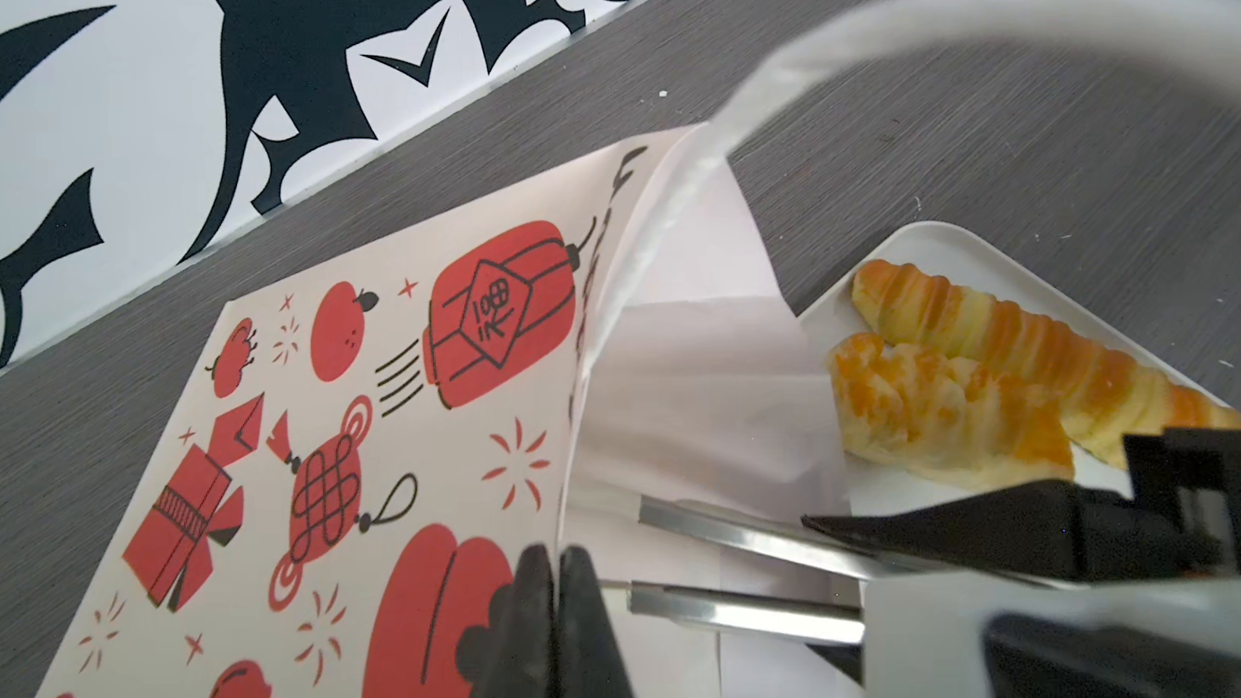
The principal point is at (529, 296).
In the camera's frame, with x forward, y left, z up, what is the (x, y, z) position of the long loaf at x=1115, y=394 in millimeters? (273, -294, -56)
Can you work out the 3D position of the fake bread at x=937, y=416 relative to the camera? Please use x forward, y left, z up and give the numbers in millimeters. (264, -194, -65)
